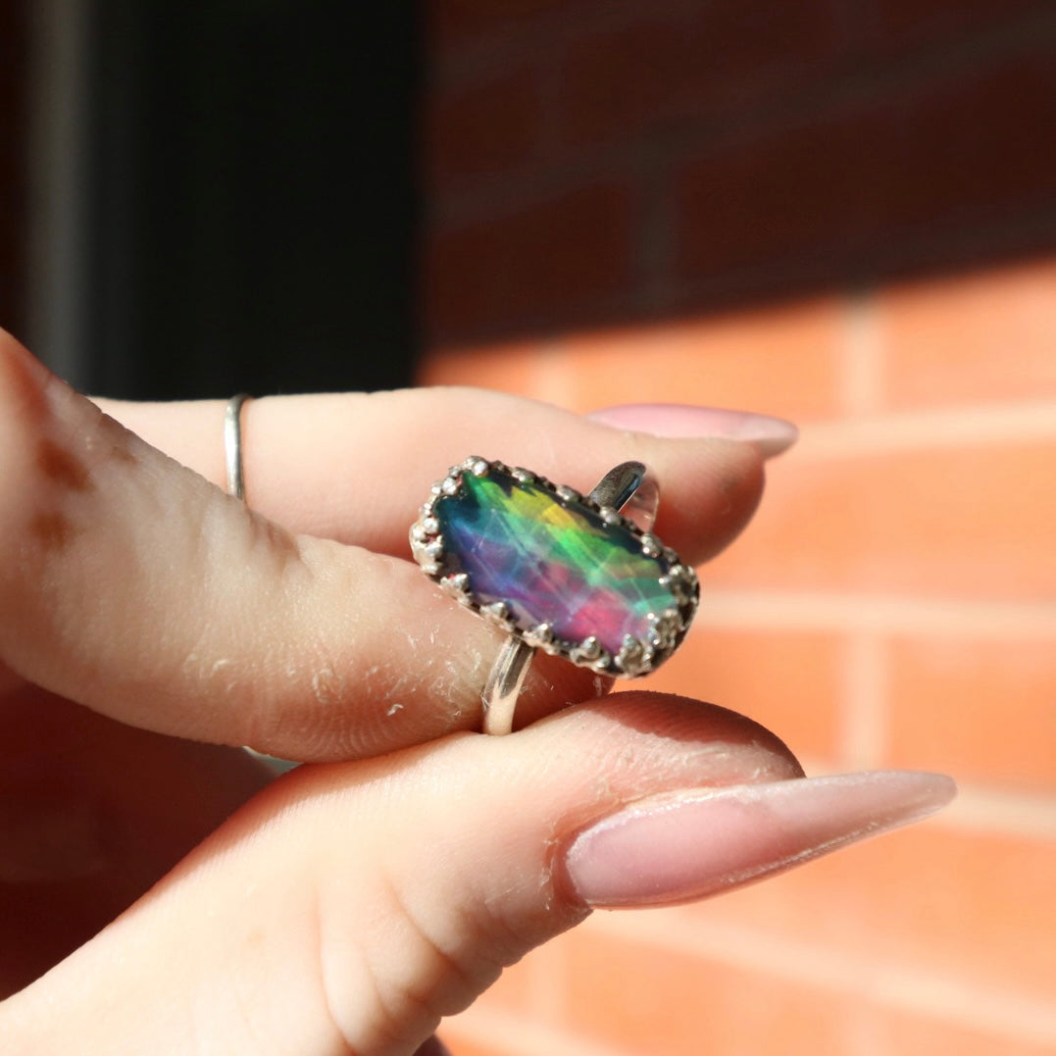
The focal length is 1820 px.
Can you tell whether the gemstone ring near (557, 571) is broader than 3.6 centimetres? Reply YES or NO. NO
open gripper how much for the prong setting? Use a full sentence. The real-world width of the prong setting is close to 1.1 centimetres.
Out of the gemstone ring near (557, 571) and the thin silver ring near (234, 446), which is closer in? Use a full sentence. From the camera's viewpoint, the closer of the gemstone ring near (557, 571) and the thin silver ring near (234, 446) is the gemstone ring.
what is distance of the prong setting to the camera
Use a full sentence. Along the camera's viewing axis, the prong setting is 12.2 centimetres out.
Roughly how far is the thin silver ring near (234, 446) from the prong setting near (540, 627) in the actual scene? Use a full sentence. The distance separating the thin silver ring near (234, 446) and the prong setting near (540, 627) is roughly 4.0 centimetres.
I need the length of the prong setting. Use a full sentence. The length of the prong setting is about 2.0 centimetres.
